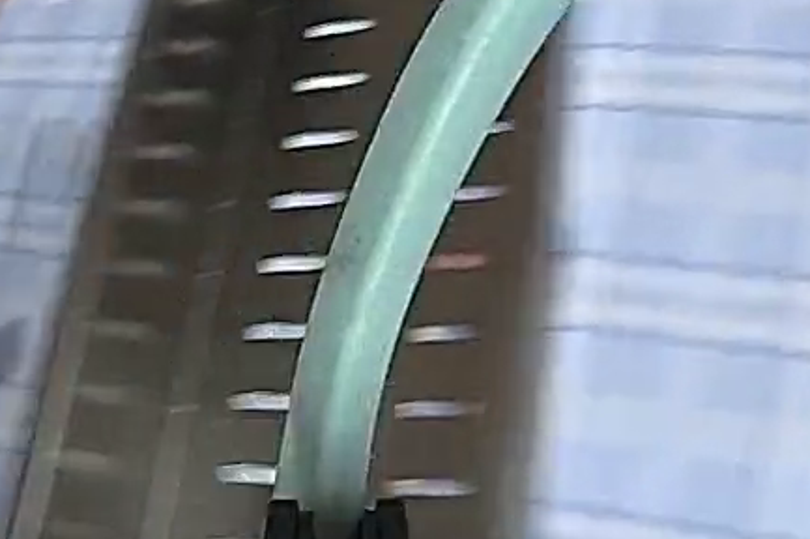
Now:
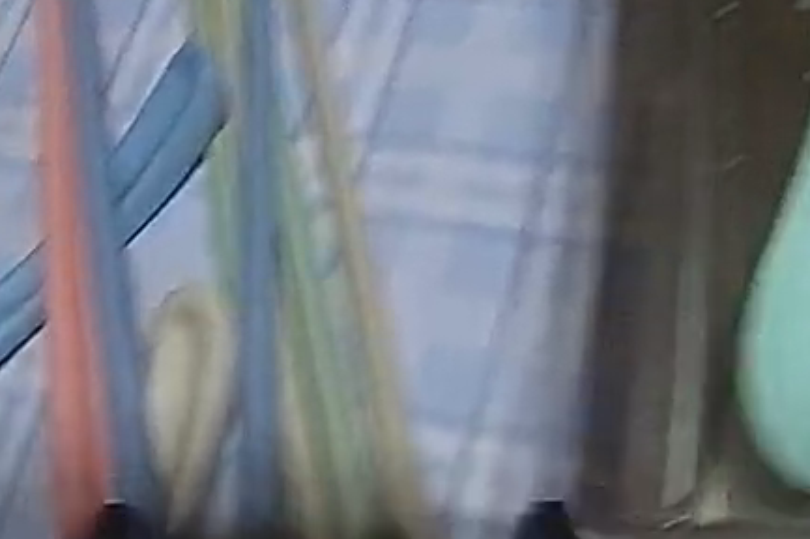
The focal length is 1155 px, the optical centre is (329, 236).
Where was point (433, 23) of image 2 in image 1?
[15, 278]
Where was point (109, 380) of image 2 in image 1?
out of view
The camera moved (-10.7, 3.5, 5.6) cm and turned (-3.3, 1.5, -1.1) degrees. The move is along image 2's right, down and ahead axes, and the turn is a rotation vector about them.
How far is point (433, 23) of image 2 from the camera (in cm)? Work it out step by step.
Same point in image 1: (15, 278)
Lens distortion: too large to triangulate
Depth by eye ≈ 22.6 cm
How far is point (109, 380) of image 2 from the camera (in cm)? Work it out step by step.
Same point in image 1: out of view, so can't triangulate
Depth by eye ≈ 20.1 cm
